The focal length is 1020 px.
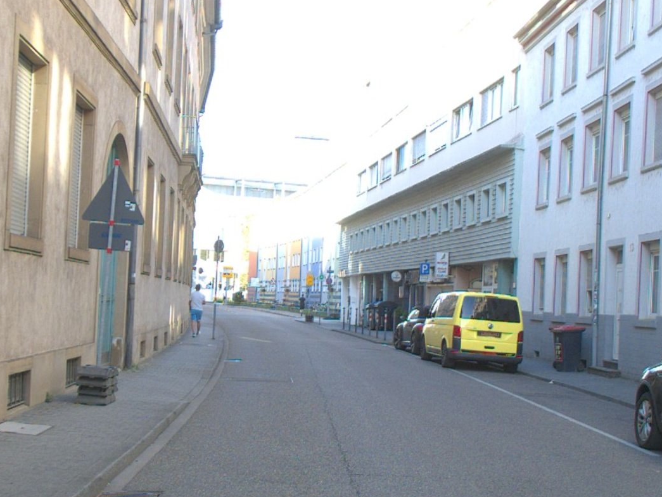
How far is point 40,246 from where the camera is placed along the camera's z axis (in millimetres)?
12045

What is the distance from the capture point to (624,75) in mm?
24833

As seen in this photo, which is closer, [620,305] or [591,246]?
[620,305]

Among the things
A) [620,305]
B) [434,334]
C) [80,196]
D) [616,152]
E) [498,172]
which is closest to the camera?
[80,196]

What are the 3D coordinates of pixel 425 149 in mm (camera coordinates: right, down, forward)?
(4286, -4299, 47353)

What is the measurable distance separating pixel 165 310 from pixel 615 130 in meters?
11.7

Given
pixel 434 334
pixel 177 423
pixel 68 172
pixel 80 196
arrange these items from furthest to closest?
pixel 434 334 > pixel 80 196 > pixel 68 172 > pixel 177 423

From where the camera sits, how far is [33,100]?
12.2 m

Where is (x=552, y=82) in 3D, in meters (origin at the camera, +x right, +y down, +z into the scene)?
(6.61, -4.71, 31.42)

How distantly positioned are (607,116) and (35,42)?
685 inches

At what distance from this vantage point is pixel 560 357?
2582cm

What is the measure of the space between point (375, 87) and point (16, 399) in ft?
167

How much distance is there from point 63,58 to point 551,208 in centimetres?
1994

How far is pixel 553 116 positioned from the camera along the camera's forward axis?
30.5 meters

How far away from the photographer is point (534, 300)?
103 ft

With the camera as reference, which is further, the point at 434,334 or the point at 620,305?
the point at 434,334

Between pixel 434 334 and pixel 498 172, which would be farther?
pixel 498 172

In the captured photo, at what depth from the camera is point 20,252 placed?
11.3 m

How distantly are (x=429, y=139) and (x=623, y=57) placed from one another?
2182 centimetres

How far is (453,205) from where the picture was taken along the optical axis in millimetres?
41143

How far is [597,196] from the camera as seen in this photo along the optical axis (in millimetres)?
26198

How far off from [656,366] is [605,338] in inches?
483

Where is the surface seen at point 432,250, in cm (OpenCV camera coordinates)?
(432, 10, 4435)
